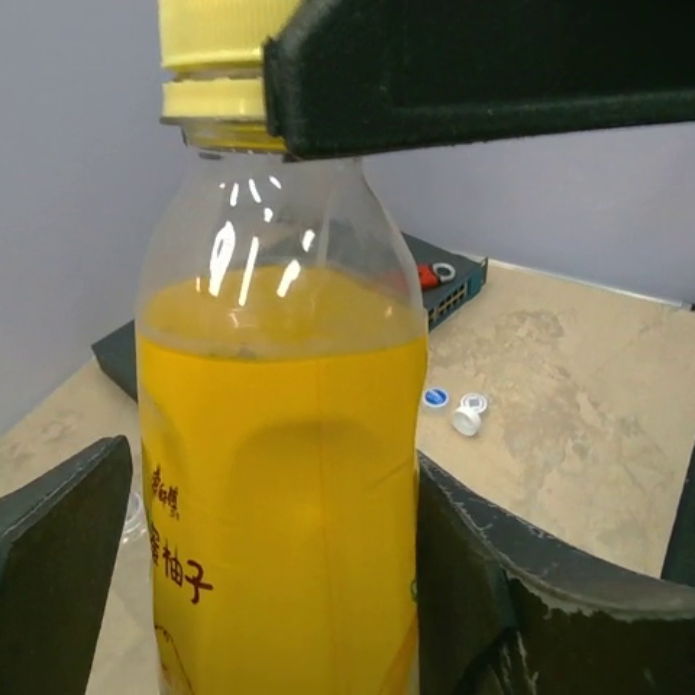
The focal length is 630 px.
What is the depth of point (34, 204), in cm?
72.2
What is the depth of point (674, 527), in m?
0.574
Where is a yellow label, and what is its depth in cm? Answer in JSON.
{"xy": [281, 477], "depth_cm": 9.0}
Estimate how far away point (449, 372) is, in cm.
75.2
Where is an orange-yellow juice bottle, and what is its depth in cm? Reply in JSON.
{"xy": [281, 325], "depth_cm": 8.8}
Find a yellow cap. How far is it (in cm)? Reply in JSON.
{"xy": [213, 29], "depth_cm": 8.2}
